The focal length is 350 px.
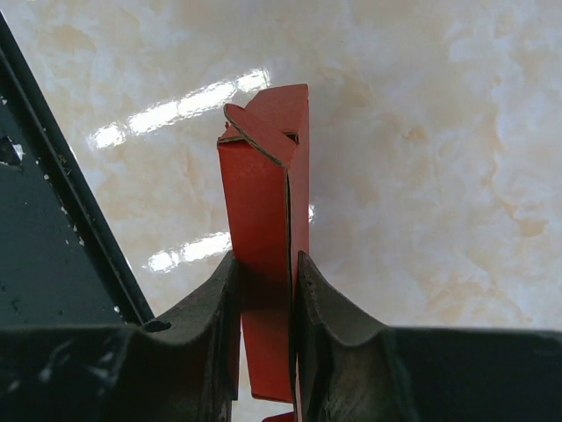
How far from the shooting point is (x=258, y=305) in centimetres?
12.3

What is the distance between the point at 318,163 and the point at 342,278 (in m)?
0.085

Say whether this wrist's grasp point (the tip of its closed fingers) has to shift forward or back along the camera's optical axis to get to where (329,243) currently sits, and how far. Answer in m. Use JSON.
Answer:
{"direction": "forward", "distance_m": 0.089}

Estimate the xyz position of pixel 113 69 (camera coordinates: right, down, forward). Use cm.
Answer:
(-9.8, -8.4, 19.9)

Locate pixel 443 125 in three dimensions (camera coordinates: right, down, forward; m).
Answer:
(0.104, -0.057, 0.219)

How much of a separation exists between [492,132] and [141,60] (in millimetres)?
223

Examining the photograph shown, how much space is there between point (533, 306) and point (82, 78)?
0.352 metres

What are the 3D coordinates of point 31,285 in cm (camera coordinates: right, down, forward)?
(-16.8, 4.8, 22.9)

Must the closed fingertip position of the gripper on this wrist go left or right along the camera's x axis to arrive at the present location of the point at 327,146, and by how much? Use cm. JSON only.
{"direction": "right", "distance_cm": 3.3}

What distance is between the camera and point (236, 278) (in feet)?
0.363

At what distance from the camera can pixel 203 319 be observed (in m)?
0.079

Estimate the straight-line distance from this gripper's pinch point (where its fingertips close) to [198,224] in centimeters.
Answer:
9.6

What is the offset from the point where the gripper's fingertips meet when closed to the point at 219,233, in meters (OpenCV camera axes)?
(-0.037, -0.007, 0.083)

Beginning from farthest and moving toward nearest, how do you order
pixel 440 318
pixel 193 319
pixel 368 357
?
pixel 440 318 > pixel 193 319 > pixel 368 357

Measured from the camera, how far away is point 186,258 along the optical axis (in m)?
0.236

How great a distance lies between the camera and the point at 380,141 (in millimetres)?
220

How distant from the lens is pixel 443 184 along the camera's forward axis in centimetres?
23.0

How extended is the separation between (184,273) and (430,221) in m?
0.174

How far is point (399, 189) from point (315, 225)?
0.061 meters

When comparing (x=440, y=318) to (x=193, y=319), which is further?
(x=440, y=318)

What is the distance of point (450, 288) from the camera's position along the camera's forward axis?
0.833 feet

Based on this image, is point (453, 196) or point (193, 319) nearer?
point (193, 319)

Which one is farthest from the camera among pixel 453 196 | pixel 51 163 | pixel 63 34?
pixel 453 196

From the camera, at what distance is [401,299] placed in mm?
254

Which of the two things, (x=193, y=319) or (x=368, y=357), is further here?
(x=193, y=319)

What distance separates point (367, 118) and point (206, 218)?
122 mm

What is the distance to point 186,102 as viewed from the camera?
0.678 ft
